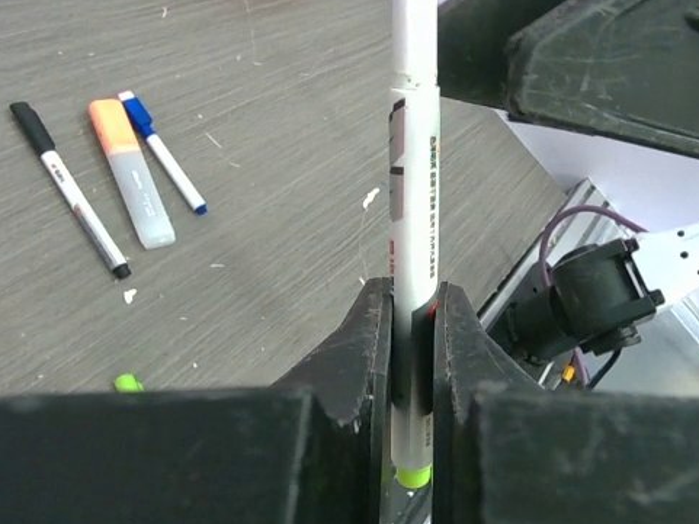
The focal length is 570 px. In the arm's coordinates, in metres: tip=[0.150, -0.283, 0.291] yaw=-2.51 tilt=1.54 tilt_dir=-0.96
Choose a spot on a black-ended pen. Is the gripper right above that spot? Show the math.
Black-ended pen: pixel (31, 125)
Spot straight below the gripper: (408, 294)
Error right in the image ≈ -0.141 m
Error up in the image ≈ 0.207 m
Image right, in the arm's axes = (cos(yaw), sin(yaw)) = (cos(-2.51), sin(-2.51)) = (-0.807, -0.590)
Image up, in the arm's axes = (-sin(yaw), cos(yaw)) = (0.590, -0.807)
Move = error right × image right + error up × image up = -0.141 × (-0.807, -0.590) + 0.207 × (0.590, -0.807) = (0.236, -0.084) m
New position = tip + move = (0.150, -0.283) + (0.236, -0.084) = (0.386, -0.367) m
Length of the move = √(0.236² + (-0.084)²) = 0.251 m
Lined up (within 0.02 m)? 0.251 ≥ 0.02, so no
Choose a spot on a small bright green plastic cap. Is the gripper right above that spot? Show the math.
Small bright green plastic cap: pixel (409, 478)
Spot straight below the gripper: (408, 294)
Error right in the image ≈ 0.003 m
Error up in the image ≈ -0.045 m
Image right, in the arm's axes = (cos(yaw), sin(yaw)) = (cos(-2.51), sin(-2.51)) = (-0.807, -0.590)
Image up, in the arm's axes = (-sin(yaw), cos(yaw)) = (0.590, -0.807)
Move = error right × image right + error up × image up = 0.003 × (-0.807, -0.590) + (-0.045) × (0.590, -0.807) = (-0.029, 0.035) m
New position = tip + move = (0.150, -0.283) + (-0.029, 0.035) = (0.121, -0.248) m
Length of the move = √((-0.029)² + 0.035²) = 0.045 m
Lined up (within 0.02 m)? 0.045 ≥ 0.02, so no
